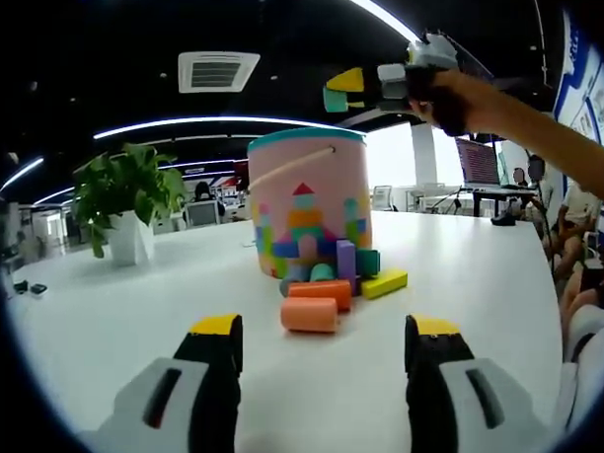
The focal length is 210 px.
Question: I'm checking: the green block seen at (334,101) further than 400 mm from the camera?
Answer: Nope.

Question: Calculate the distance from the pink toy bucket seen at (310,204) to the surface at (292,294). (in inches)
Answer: 4.5

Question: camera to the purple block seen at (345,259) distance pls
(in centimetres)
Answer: 22.1

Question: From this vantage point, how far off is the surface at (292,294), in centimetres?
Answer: 19.2

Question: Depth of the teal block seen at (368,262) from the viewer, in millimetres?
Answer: 226

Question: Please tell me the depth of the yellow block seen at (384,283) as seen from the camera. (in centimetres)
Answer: 21.2

